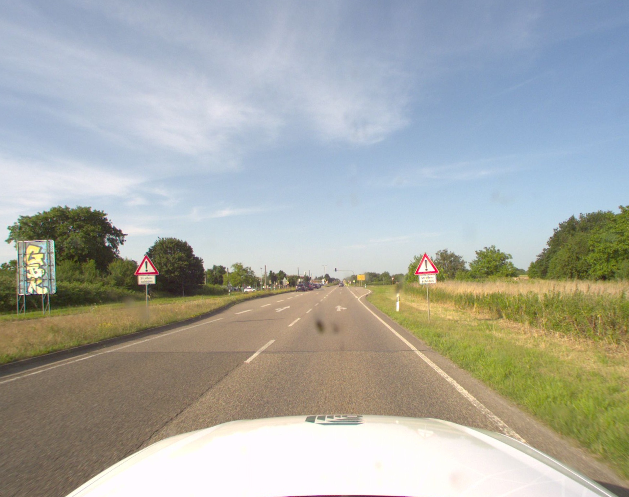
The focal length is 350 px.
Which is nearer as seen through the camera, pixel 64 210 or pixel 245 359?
pixel 245 359

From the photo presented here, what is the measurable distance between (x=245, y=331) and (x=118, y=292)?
40519mm

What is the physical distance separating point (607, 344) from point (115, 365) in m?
10.6

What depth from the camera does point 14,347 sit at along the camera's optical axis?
7194 millimetres

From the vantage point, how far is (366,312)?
1741 cm

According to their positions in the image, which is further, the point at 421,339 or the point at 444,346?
the point at 421,339

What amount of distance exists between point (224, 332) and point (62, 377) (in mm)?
5264

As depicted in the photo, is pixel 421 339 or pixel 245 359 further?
pixel 421 339

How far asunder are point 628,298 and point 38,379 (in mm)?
13700

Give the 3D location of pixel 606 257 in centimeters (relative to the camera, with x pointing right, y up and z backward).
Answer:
(3959, -125, -4579)

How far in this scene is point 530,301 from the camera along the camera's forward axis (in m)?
12.5

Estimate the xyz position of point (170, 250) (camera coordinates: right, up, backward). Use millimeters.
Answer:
(-24653, -509, -61517)

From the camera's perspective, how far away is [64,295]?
36.6 m

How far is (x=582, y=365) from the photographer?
18.7 feet

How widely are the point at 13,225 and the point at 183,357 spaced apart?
222 ft

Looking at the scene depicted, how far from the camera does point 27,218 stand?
188 feet

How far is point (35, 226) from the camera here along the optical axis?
57.4 meters

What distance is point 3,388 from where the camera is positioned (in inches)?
205

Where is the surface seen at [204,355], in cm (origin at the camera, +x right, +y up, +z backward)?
(-231, -226, -732)

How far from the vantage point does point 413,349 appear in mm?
7507

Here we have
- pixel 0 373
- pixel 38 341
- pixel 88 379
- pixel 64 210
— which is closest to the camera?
pixel 88 379

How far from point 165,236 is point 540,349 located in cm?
6597

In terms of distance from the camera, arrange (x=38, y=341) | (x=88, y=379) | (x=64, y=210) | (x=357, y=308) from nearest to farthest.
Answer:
(x=88, y=379) → (x=38, y=341) → (x=357, y=308) → (x=64, y=210)
